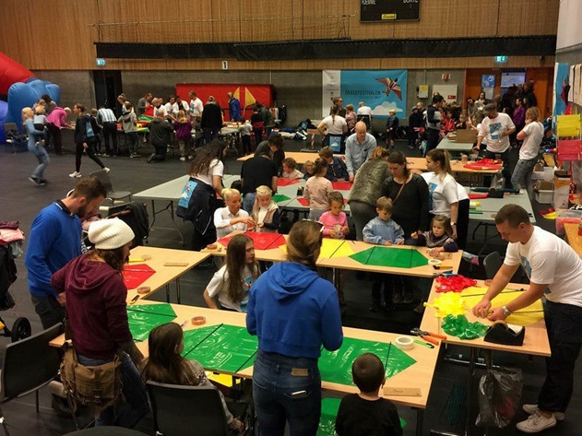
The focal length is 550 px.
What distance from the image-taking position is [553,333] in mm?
3545

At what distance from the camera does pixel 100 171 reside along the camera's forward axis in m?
8.22

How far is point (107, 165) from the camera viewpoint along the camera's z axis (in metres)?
14.3

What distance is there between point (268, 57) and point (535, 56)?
8.22 m

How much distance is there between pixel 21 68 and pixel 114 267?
18720 millimetres

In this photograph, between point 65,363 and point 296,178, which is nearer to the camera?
point 65,363

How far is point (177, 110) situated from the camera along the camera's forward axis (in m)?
16.0

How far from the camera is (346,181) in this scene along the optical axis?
855cm

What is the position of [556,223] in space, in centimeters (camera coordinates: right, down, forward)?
(355, 7, 736)

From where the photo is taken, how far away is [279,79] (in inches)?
757

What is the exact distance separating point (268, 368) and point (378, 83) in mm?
16326

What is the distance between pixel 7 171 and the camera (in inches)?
523

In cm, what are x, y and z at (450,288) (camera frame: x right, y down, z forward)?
(124, 55, 430)

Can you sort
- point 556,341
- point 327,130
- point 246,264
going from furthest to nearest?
point 327,130
point 246,264
point 556,341

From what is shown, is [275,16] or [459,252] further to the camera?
[275,16]

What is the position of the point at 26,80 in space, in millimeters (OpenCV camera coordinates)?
(-8922, -4632, 18801)

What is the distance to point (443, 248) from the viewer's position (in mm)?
5158

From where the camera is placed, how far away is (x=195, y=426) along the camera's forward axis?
296 centimetres

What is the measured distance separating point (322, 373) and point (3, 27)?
2368cm

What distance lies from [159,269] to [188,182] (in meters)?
2.13

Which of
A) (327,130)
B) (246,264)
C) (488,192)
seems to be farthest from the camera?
(327,130)

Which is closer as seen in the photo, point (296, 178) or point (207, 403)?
point (207, 403)

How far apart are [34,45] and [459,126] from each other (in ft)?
55.7
